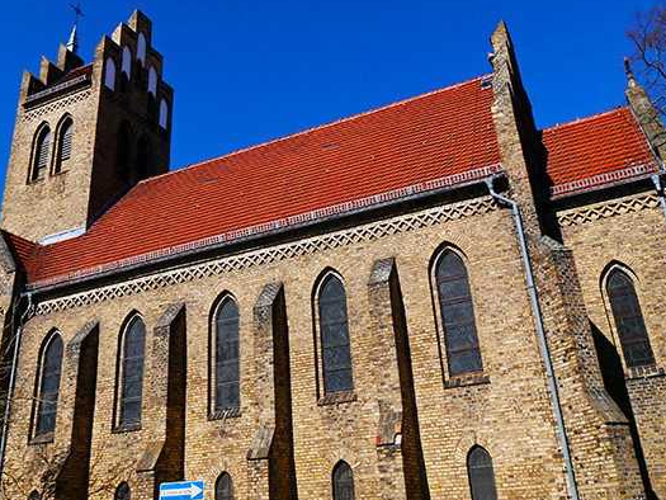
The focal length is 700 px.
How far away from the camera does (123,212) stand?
25.5 meters

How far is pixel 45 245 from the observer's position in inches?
1034

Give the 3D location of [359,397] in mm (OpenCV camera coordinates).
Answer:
(596, 3448, 16764)

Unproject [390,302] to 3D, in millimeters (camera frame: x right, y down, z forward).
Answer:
(1303, 1205, 16489)

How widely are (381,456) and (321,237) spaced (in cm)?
592

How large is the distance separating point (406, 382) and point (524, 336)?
2825 mm

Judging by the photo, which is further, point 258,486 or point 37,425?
point 37,425

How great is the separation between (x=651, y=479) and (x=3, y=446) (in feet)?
57.1

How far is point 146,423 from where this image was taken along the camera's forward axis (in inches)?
745

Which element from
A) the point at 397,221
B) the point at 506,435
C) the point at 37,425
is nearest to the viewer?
the point at 506,435

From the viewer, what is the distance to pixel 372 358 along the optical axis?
1633 cm

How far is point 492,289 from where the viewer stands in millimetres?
16184

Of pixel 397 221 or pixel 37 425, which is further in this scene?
pixel 37 425

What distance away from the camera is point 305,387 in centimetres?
1748

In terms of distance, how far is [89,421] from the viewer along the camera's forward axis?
20.3 meters

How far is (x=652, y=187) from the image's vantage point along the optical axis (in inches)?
630

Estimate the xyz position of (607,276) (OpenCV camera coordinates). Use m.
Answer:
(6.19, 0.56, 16.18)

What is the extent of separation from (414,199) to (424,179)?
31.8 inches

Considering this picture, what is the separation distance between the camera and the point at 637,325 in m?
15.6

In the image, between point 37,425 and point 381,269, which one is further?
point 37,425

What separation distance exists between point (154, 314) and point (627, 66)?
14.9 meters

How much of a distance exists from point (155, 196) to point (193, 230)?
4.96 meters

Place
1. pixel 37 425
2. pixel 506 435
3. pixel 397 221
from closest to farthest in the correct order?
pixel 506 435, pixel 397 221, pixel 37 425
